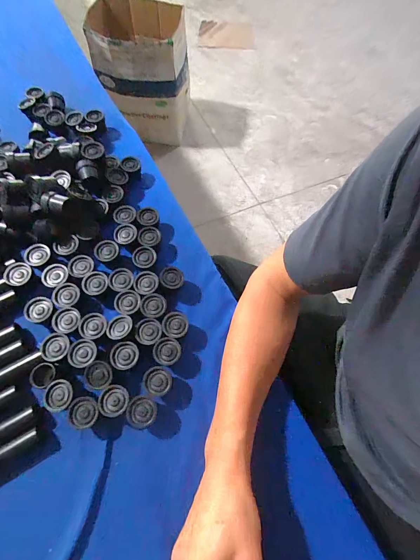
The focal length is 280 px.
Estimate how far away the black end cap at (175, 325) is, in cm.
38.3
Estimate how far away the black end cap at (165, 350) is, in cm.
36.9
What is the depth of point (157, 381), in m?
0.336
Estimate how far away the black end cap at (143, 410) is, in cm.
33.8
